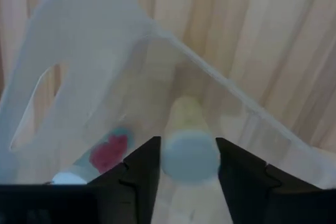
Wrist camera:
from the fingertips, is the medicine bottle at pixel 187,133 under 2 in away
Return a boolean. true
